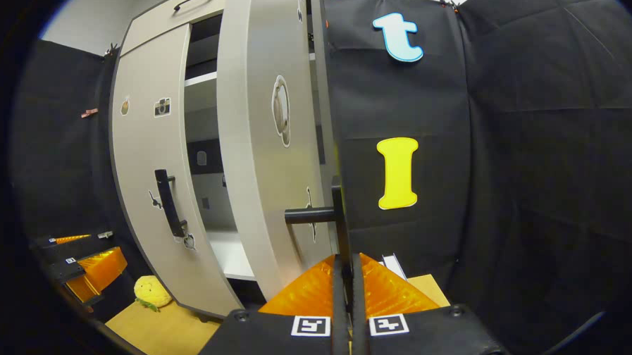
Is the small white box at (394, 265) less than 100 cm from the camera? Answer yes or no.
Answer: Yes
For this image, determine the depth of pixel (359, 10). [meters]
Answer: Pixel (359, 10) sits about 0.707 m away.
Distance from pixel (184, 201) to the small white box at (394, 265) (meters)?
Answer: Around 0.495 m, point to point.
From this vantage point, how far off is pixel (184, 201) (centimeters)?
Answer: 32.5 cm from the camera.
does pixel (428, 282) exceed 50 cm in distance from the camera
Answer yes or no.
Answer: Yes
